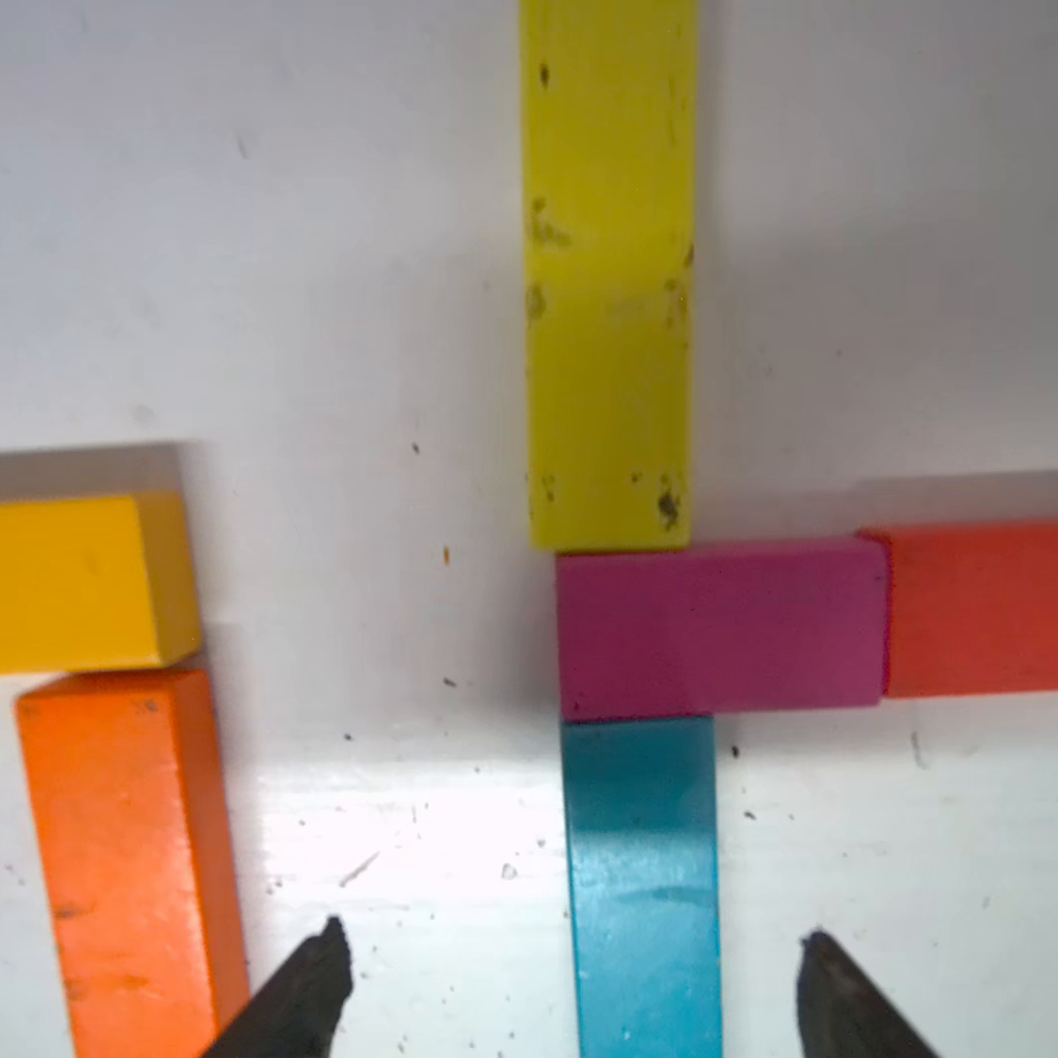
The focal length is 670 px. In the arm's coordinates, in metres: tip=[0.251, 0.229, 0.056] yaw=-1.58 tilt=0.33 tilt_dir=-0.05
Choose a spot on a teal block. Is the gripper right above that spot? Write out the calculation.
Teal block: pixel (645, 927)
Spot straight below the gripper: (554, 815)
Gap right in the picture ~ 0.018 m
Gap up in the picture ~ -0.015 m
Picture right, in the arm's axes = (cos(yaw), sin(yaw)) = (cos(-1.58), sin(-1.58)) = (-0.009, -1.000)
Picture up, in the arm's axes = (-sin(yaw), cos(yaw)) = (1.000, -0.009)
Move = gap right * picture right + gap up * picture up = 0.018 * (-0.009, -1.000) + (-0.015) * (1.000, -0.009) = (-0.015, -0.018) m
New position = tip + move = (0.251, 0.229) + (-0.015, -0.018) = (0.236, 0.211) m
Distance to move = sqrt((-0.015)**2 + (-0.018)**2) = 0.023 m
Lined up (within 0.02 m)? 0.023 >= 0.02, so no
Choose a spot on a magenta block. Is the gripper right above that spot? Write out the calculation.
Magenta block: pixel (720, 630)
Spot straight below the gripper: (554, 815)
Gap right in the picture ~ 0.030 m
Gap up in the picture ~ 0.040 m
Picture right, in the arm's axes = (cos(yaw), sin(yaw)) = (cos(-1.58), sin(-1.58)) = (-0.009, -1.000)
Picture up, in the arm's axes = (-sin(yaw), cos(yaw)) = (1.000, -0.009)
Move = gap right * picture right + gap up * picture up = 0.030 * (-0.009, -1.000) + 0.040 * (1.000, -0.009) = (0.040, -0.030) m
New position = tip + move = (0.251, 0.229) + (0.040, -0.030) = (0.291, 0.199) m
Distance to move = sqrt(0.040**2 + (-0.030)**2) = 0.050 m
Lined up (within 0.02 m)? 0.050 >= 0.02, so no
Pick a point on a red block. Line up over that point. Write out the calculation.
Red block: pixel (1041, 606)
Spot straight below the gripper: (554, 815)
Gap right in the picture ~ 0.089 m
Gap up in the picture ~ 0.045 m
Picture right, in the arm's axes = (cos(yaw), sin(yaw)) = (cos(-1.58), sin(-1.58)) = (-0.009, -1.000)
Picture up, in the arm's axes = (-sin(yaw), cos(yaw)) = (1.000, -0.009)
Move = gap right * picture right + gap up * picture up = 0.089 * (-0.009, -1.000) + 0.045 * (1.000, -0.009) = (0.044, -0.089) m
New position = tip + move = (0.251, 0.229) + (0.044, -0.089) = (0.295, 0.140) m
Distance to move = sqrt(0.044**2 + (-0.089)**2) = 0.099 m
Already lined up (within 0.02 m)? 0.099 >= 0.02, so no
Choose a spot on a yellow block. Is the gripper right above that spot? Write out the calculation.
Yellow block: pixel (611, 267)
Spot straight below the gripper: (554, 815)
Gap right in the picture ~ 0.008 m
Gap up in the picture ~ 0.098 m
Picture right, in the arm's axes = (cos(yaw), sin(yaw)) = (cos(-1.58), sin(-1.58)) = (-0.009, -1.000)
Picture up, in the arm's axes = (-sin(yaw), cos(yaw)) = (1.000, -0.009)
Move = gap right * picture right + gap up * picture up = 0.008 * (-0.009, -1.000) + 0.098 * (1.000, -0.009) = (0.098, -0.009) m
New position = tip + move = (0.251, 0.229) + (0.098, -0.009) = (0.349, 0.220) m
Distance to move = sqrt(0.098**2 + (-0.009)**2) = 0.098 m
Lined up (within 0.02 m)? 0.098 >= 0.02, so no
